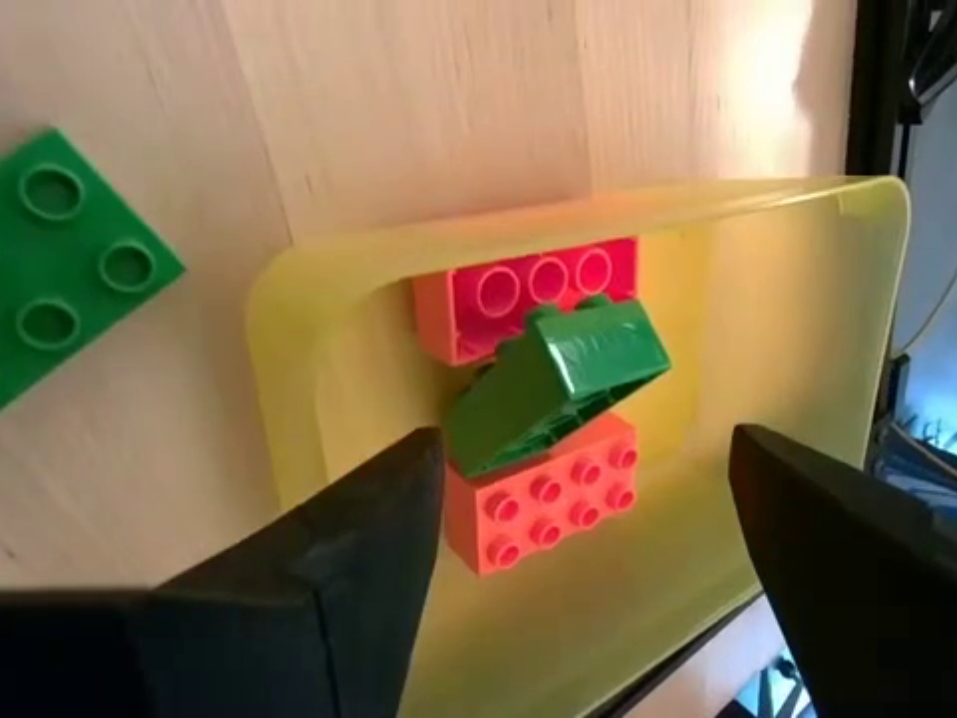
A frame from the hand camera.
### What's the distance from the claw tips to the orange brick located at (547, 507)?
~0.095 m

### The flat green brick located at (8, 300) closer than 0.05 m to the fingertips?
no

### How far is the pink brick located at (527, 290) from the end effector fingertips?
~0.063 m

### Along the approach direction, how far is the yellow tray located at (788, 260) past the fingertips?
~0.135 m

### to reach the yellow tray located at (788, 260) do the jaws go right?
yes

